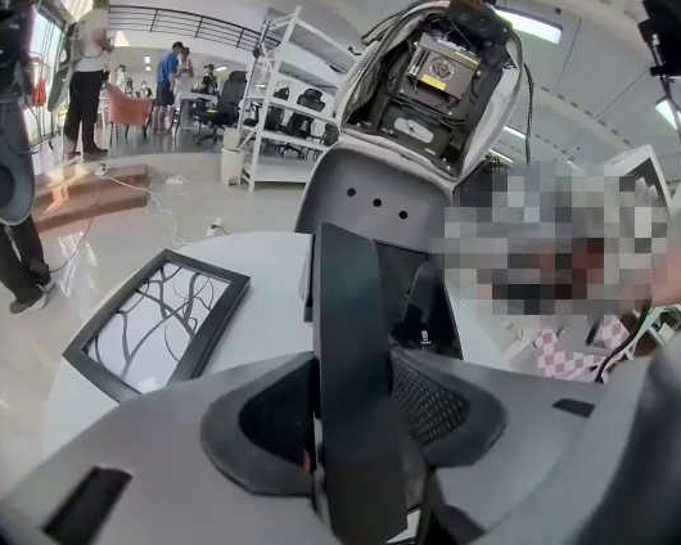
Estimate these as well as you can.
point-to-point distance the spot at pixel (251, 212)–the handset at (353, 354) = 1.837 meters.
more distant of the spot at pixel (375, 402) / the spot at pixel (251, 212) = The spot at pixel (251, 212).
the handset at (353, 354) distance from lens = 0.105 meters.
deeper of the spot at pixel (344, 365) and the spot at pixel (280, 307) = The spot at pixel (280, 307).
distance from the spot at pixel (344, 365) to the spot at pixel (375, 402) = 0.030 meters.
